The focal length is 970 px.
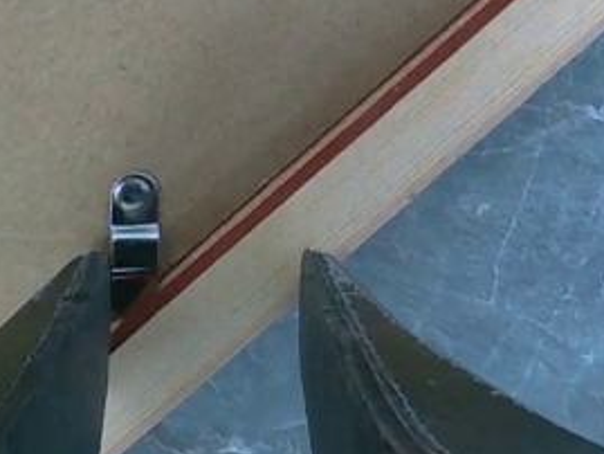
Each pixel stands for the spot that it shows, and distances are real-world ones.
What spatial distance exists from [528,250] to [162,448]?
0.08 m

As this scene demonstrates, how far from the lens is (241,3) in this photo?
15.5 cm

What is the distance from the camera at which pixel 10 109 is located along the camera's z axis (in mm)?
148

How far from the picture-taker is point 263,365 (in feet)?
0.59

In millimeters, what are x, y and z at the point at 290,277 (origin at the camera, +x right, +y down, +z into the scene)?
(-2, 8, 164)

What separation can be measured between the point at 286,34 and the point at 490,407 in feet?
0.28

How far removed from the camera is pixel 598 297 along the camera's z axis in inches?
7.75

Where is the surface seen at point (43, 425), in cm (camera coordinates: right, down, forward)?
(-2.4, 1.8, 8.8)

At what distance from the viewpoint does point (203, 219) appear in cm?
16.5

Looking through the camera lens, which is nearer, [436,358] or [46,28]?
[436,358]

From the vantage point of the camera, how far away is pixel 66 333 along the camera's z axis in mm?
107

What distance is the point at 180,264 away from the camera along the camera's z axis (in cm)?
16.4

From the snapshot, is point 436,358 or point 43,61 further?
point 43,61

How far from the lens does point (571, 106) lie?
181mm

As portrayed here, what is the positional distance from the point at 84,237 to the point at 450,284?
0.07 metres

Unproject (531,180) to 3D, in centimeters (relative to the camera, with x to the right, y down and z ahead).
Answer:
(4.2, -0.9, 18.4)

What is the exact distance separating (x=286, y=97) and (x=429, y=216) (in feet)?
0.12

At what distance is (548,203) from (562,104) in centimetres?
1.9

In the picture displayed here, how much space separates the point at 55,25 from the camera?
14.6 cm

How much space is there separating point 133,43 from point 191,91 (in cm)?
1.2
